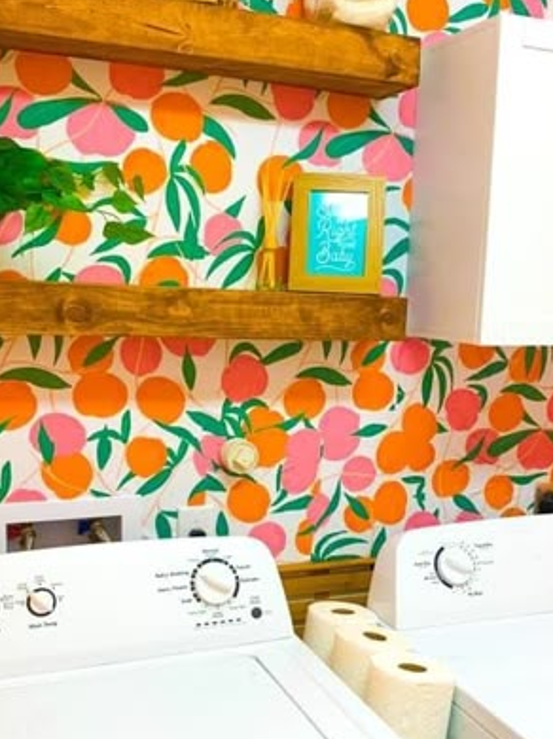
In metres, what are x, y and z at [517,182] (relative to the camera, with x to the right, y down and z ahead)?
(0.44, -0.34, 1.70)

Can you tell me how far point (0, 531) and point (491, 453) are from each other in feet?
3.56

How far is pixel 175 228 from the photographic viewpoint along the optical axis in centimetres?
182

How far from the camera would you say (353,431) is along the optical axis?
6.55ft

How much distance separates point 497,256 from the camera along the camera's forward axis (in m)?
1.70

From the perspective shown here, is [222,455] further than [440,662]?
Yes

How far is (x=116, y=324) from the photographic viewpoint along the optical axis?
164 cm

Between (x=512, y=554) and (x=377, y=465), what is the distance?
34 cm

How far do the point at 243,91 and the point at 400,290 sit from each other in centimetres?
51

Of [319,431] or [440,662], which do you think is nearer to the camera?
[440,662]

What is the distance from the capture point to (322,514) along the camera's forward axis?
198 cm

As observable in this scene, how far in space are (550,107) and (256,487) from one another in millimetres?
926

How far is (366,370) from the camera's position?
1.99 metres

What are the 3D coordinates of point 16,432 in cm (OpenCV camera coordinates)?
(-48, 12, 176)

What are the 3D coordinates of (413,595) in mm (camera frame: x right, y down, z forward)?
(267, 440, 1779)

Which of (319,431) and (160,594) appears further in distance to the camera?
(319,431)

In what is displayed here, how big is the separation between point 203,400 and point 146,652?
0.51 meters

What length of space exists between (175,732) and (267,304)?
0.77 m

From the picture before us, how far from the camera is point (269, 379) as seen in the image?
1.92 metres

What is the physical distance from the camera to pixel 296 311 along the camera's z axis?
1.75 meters

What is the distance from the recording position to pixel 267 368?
1918mm
